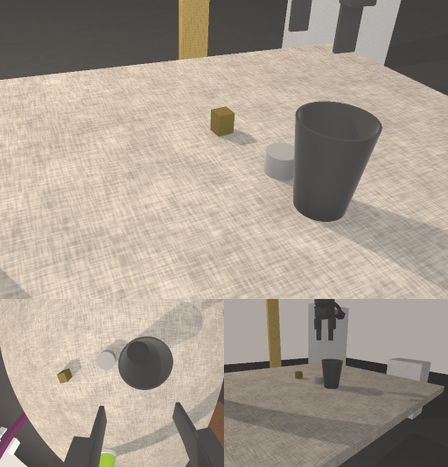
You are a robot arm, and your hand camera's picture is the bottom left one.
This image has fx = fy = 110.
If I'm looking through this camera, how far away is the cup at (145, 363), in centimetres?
Approximately 25.9 cm
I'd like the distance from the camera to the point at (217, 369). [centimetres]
Approximately 25.4 cm
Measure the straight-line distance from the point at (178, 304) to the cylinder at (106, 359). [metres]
Approximately 0.227 m
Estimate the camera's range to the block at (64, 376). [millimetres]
Approximately 273 mm
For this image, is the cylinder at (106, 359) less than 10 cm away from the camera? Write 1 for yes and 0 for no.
0
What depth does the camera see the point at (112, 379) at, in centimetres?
Approximately 30.1 cm
